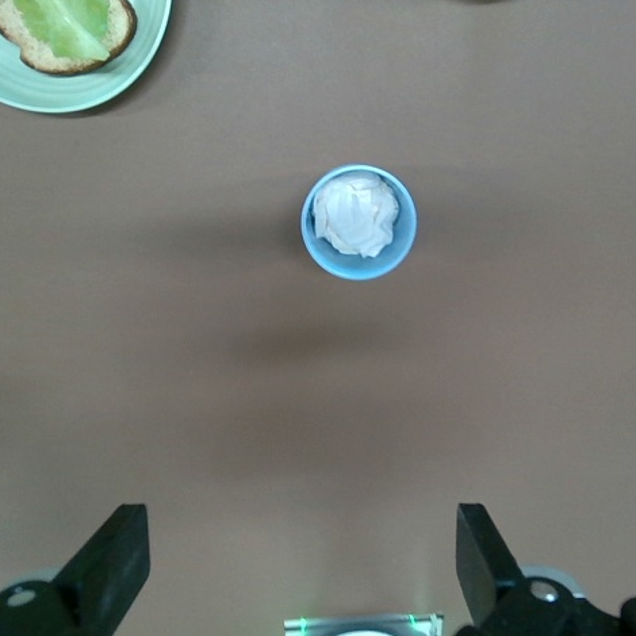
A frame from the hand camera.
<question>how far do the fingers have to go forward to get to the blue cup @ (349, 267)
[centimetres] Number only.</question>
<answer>24.1</answer>
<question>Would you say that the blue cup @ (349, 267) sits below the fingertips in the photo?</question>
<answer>no</answer>
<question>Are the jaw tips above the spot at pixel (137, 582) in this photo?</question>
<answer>yes</answer>
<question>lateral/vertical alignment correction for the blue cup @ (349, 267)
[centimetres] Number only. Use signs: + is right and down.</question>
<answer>+1.9, -7.9</answer>
